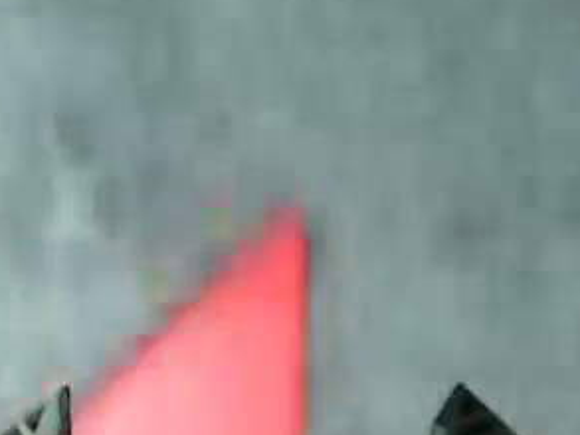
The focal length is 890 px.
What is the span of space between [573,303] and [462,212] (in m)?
0.026

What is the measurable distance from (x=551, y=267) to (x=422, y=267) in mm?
21

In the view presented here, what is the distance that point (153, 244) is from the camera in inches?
5.66

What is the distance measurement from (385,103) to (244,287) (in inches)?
1.43

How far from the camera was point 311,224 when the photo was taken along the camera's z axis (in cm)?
14.7

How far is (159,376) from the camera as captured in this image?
0.151 metres

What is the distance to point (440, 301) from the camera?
6.05 inches

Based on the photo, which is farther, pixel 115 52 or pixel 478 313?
pixel 478 313

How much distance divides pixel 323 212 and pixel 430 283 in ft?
0.073

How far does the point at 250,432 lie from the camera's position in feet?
0.512

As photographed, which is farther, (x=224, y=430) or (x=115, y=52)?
(x=224, y=430)

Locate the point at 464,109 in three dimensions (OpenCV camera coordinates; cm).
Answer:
(2.6, -1.6, 14.5)

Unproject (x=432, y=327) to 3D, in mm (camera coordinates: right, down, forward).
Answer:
(24, 19, 155)

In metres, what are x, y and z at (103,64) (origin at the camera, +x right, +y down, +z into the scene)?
(-0.028, -0.023, 0.134)

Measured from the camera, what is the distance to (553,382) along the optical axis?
0.162 metres

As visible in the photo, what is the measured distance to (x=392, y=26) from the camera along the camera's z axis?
0.140 m

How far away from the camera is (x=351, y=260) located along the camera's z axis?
149 millimetres

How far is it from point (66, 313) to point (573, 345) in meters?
0.087

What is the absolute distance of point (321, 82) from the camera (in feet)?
0.460
